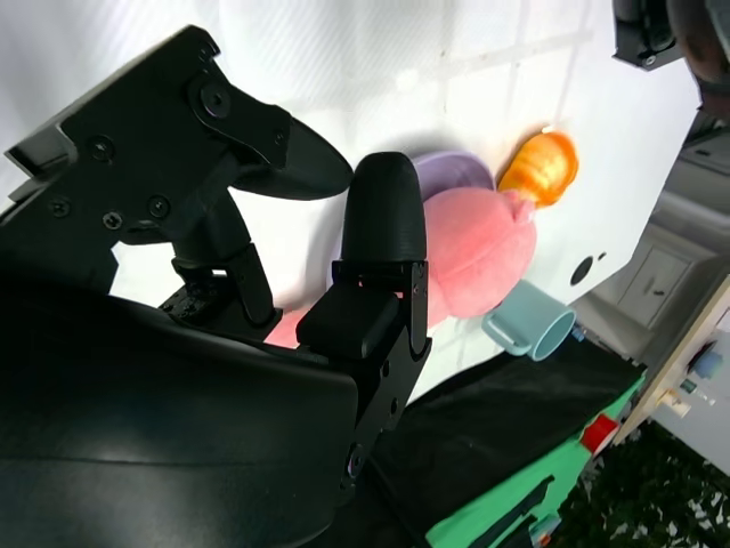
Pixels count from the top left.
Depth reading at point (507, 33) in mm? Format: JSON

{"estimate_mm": 373}

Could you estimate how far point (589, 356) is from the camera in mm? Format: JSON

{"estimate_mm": 1110}

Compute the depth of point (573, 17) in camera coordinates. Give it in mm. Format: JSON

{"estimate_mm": 414}

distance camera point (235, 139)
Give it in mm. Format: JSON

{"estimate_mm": 81}

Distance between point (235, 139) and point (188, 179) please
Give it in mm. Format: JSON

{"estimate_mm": 11}

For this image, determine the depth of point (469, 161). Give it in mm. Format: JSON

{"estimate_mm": 392}

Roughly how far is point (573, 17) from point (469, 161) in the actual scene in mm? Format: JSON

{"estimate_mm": 176}

